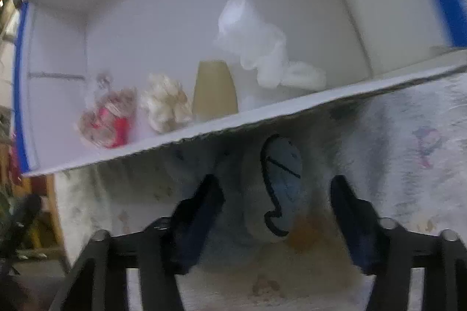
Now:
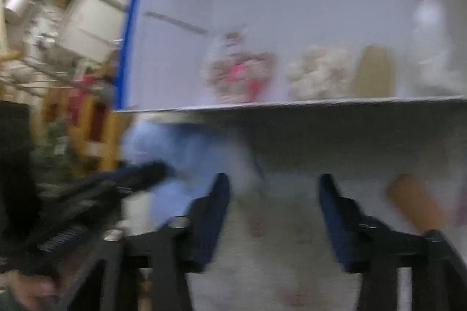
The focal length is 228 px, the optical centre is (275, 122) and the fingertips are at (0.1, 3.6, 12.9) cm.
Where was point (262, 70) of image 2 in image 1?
[116, 112]
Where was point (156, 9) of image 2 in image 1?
[36, 69]
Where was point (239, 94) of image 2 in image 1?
[104, 140]
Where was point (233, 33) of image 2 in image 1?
[102, 75]
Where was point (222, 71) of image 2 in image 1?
[90, 120]
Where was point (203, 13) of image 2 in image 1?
[79, 59]
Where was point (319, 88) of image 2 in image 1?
[159, 121]
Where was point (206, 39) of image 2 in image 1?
[83, 86]
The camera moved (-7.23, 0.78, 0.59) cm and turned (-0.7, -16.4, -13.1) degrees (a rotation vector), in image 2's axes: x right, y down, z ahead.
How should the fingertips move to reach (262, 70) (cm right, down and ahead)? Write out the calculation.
In image 1: (116, 112)
Lens distortion: too large to triangulate
Depth by eye: about 21.7 cm
Right of the camera: about -1.3 cm
Down from the camera: about -5.1 cm
Offset = (right, down, depth) - fingertips = (-1.3, -5.1, 21.7) - (0.1, 3.6, 12.9) = (-1.4, -8.7, 8.8) cm
Would closing now pinch that exact spot? no
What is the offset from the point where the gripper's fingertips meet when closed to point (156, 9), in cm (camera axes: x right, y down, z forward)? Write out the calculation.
In image 1: (36, 69)
Lens distortion: too large to triangulate
Depth by eye: about 20.8 cm
Right of the camera: about -13.4 cm
Down from the camera: about -12.8 cm
Offset = (right, down, depth) - fingertips = (-13.4, -12.8, 20.8) - (0.1, 3.6, 12.9) = (-13.5, -16.4, 7.9) cm
Would closing now pinch that exact spot? no
